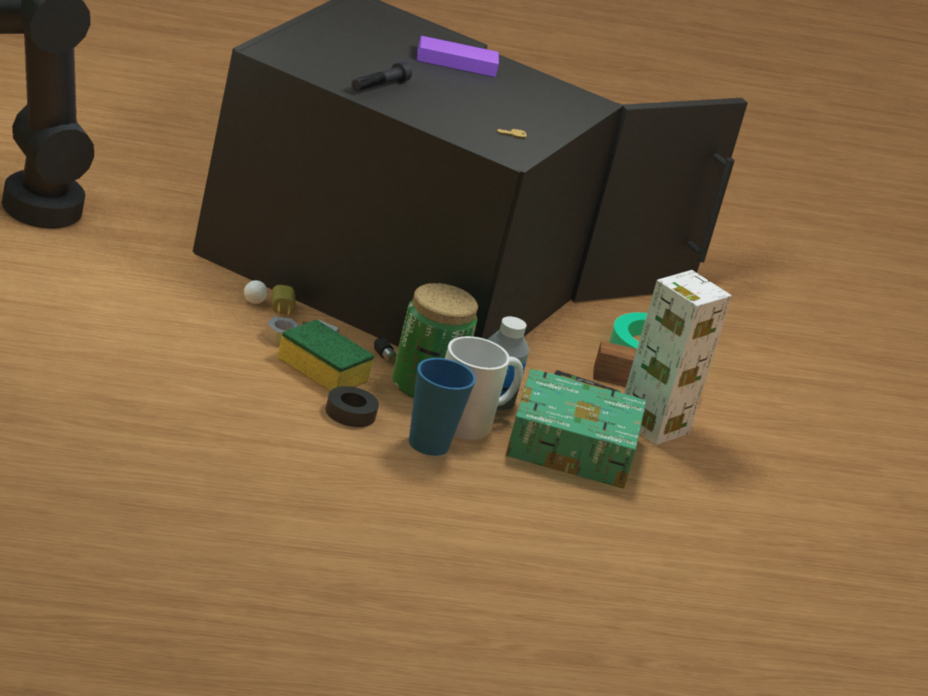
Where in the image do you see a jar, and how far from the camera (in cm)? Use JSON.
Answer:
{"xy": [431, 329], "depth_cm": 329.7}

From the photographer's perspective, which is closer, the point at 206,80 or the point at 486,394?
the point at 486,394

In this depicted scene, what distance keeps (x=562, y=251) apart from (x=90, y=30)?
0.928 meters

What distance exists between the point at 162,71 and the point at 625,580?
1285mm

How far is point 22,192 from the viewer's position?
3.513m

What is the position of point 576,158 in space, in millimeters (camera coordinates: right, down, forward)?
(140, -236, 3446)

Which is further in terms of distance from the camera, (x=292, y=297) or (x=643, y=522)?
(x=292, y=297)

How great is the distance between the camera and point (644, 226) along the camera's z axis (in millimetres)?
3657

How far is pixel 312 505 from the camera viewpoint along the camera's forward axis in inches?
121.72

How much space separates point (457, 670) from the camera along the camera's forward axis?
2.878m

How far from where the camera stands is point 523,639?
2.956 meters

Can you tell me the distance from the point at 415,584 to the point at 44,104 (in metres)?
0.857

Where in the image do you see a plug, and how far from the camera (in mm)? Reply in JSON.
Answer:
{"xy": [384, 349], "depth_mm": 3409}

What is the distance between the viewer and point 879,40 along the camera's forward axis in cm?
478.7

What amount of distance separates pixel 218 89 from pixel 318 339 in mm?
772

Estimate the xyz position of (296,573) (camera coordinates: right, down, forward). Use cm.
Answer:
(-18.0, 24.2, 296.8)

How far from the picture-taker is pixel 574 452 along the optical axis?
3.263 m

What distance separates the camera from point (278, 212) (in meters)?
3.465

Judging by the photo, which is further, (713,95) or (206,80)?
(713,95)
